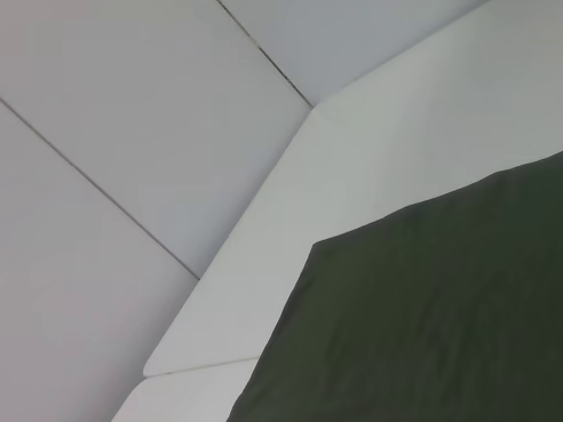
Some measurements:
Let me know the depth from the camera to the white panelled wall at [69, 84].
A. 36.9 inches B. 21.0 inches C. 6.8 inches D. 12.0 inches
A.
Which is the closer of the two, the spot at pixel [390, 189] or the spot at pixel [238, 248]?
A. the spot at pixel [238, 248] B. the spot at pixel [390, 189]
B.
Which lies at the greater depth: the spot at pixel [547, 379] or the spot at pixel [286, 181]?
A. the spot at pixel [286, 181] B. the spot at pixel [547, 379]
A.
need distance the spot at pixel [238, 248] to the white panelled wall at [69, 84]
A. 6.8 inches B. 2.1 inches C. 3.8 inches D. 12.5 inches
D.
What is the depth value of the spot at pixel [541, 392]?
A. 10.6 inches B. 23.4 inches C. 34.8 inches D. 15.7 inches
D.
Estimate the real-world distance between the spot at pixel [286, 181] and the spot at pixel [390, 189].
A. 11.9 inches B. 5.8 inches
A.
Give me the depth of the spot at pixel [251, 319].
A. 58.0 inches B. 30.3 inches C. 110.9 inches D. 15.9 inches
B.
